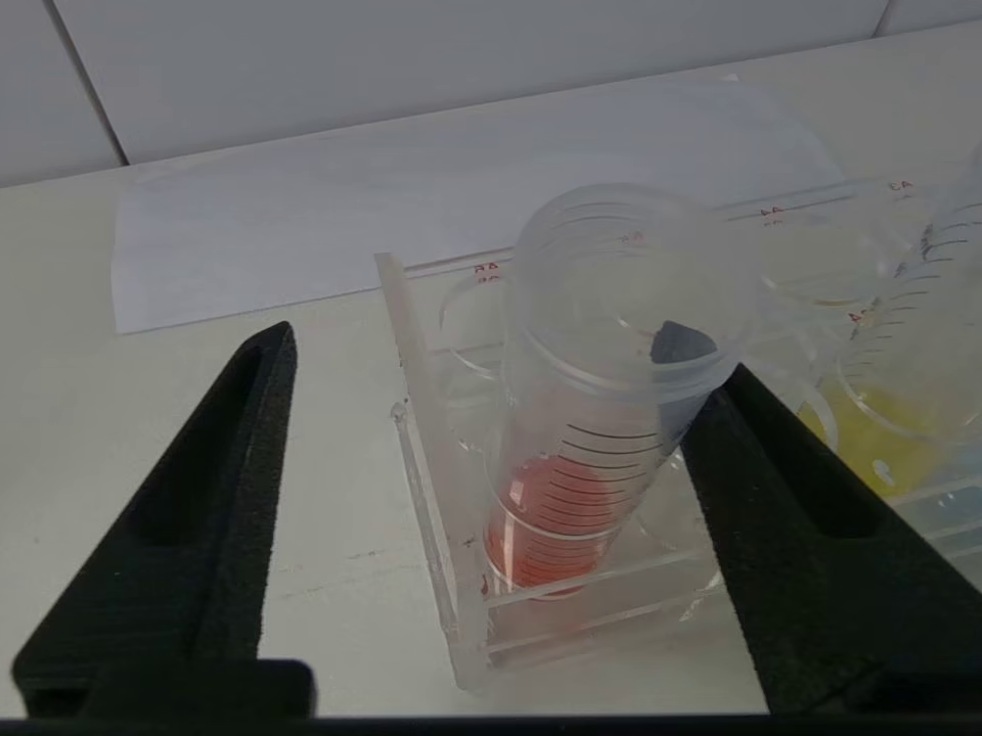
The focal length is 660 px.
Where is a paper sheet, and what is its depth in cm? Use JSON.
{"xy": [254, 226], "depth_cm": 27.5}
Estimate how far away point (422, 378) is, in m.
0.22
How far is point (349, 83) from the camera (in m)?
0.31
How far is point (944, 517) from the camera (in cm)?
18.6
